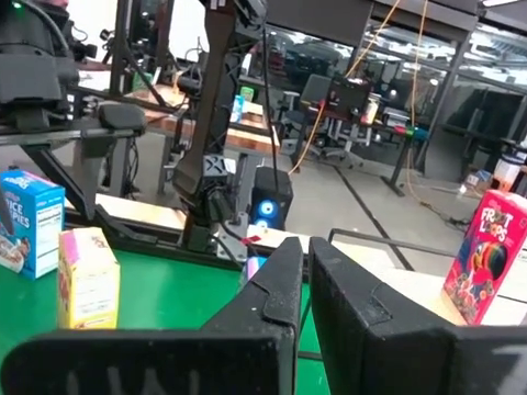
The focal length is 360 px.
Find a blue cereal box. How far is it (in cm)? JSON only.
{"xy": [24, 250], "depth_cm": 44.2}
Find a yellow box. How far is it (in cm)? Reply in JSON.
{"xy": [88, 264], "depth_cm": 32.3}
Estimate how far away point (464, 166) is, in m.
4.792
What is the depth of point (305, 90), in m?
3.960
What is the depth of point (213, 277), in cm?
55.7
